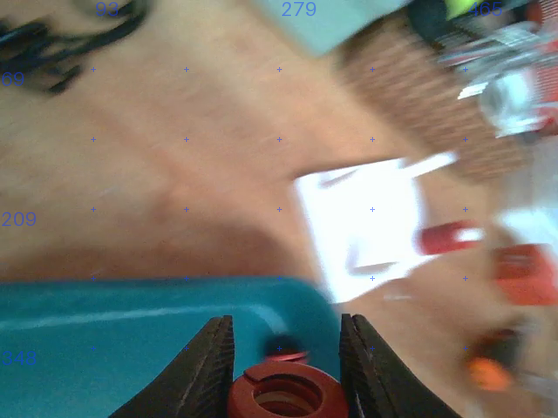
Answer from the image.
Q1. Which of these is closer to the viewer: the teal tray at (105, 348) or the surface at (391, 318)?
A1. teal tray at (105, 348)

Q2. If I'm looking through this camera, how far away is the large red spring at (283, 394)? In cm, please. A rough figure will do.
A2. 9

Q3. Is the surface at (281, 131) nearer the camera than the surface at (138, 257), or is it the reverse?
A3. surface at (138, 257)

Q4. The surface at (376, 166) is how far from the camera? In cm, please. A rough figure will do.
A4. 38

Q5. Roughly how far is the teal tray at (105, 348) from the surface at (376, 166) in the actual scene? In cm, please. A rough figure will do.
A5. 31

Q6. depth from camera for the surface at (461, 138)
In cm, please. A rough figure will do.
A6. 41

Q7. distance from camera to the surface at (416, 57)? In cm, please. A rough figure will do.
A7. 34

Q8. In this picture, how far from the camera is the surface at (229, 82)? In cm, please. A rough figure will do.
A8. 32

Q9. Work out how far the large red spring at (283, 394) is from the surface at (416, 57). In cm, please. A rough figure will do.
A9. 35

